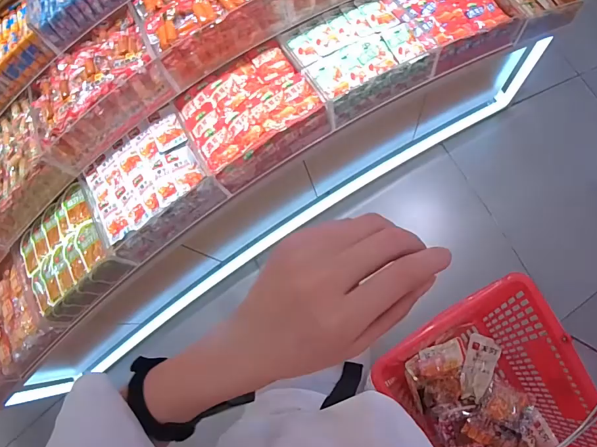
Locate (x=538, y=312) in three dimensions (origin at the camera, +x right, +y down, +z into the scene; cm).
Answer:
(41.2, 14.7, 59.8)

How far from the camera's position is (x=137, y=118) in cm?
83.3

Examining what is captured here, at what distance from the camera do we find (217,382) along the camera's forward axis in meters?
0.247

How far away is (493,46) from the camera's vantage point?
89.9 cm

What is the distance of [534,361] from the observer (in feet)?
2.189

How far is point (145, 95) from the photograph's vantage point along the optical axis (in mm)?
789

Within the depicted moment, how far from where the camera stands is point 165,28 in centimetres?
71.8

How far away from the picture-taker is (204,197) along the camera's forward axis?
846 mm

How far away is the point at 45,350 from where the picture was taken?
36.50 inches

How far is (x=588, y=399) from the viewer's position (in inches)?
20.75

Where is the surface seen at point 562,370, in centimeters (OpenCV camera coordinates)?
(46.6, 25.5, 57.4)

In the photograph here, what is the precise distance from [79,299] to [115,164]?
0.320 metres

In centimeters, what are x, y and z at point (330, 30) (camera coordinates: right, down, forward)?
(5.4, -45.6, 87.5)
